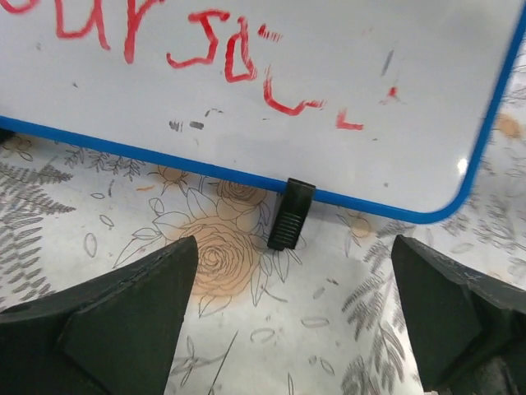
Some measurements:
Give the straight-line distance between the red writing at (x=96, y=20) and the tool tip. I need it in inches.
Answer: 5.0 in from the fingertips.
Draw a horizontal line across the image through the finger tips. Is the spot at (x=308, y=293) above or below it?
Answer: The spot at (x=308, y=293) appears below the finger tips in the image.
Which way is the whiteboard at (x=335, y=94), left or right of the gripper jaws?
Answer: My answer: right.
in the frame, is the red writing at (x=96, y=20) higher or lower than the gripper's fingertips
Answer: In the frame, the red writing at (x=96, y=20) appears higher than the gripper's fingertips.
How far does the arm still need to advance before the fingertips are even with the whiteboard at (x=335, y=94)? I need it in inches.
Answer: Approx. 2.2 in.
